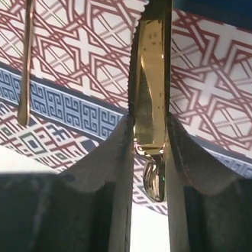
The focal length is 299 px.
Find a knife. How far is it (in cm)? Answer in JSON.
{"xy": [153, 89], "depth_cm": 13.1}
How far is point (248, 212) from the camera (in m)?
0.032
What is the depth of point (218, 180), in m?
0.071
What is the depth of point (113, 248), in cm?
6.7
